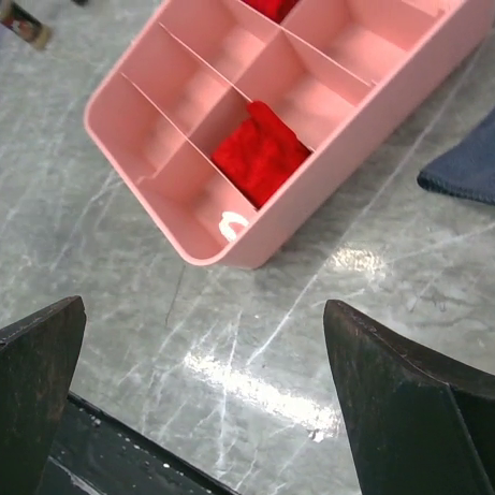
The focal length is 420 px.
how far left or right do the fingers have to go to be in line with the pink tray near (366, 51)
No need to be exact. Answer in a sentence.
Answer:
It's 0.14 meters right.
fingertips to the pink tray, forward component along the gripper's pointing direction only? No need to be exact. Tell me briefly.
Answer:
0.29 meters more.
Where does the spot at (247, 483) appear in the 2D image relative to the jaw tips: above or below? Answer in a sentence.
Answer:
The spot at (247, 483) appears below the jaw tips in the 2D image.
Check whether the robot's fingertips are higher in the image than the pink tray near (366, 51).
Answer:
No.
